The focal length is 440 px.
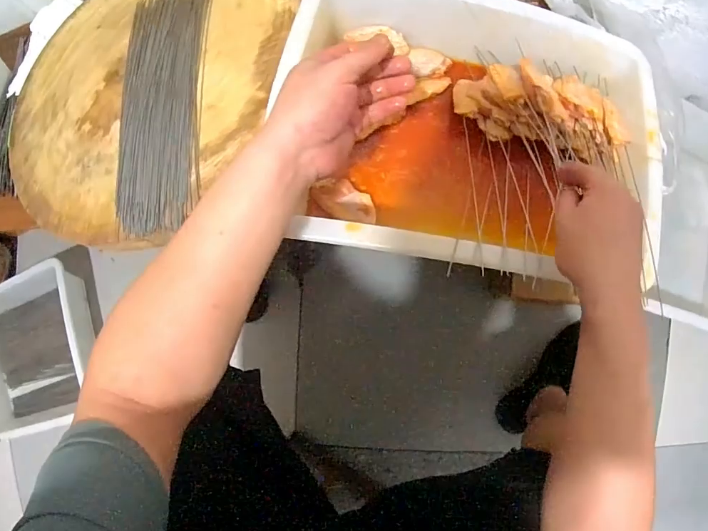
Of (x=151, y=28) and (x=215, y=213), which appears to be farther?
(x=151, y=28)

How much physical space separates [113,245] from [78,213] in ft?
0.236

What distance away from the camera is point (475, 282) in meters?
0.801

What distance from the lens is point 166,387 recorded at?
0.872ft

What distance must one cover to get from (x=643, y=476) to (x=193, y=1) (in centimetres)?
72.5

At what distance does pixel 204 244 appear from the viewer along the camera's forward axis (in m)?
0.285

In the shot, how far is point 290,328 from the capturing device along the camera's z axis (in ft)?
2.611

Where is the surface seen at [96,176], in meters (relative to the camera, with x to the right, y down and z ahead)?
(-0.316, -0.120, 0.468)

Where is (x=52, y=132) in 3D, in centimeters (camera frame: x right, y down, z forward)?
(-41.0, -19.6, 47.5)

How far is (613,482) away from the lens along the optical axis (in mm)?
244

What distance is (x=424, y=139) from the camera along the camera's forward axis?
1.729 feet

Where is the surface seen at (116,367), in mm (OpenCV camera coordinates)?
(-160, 61, 256)

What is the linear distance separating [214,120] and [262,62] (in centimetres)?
9.5

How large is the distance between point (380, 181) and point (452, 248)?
17.4cm

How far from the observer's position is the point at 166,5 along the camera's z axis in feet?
1.636

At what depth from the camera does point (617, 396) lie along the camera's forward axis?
0.856 ft

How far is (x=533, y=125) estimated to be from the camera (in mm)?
447

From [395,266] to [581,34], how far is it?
1.676 ft

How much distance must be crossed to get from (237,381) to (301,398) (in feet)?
1.111
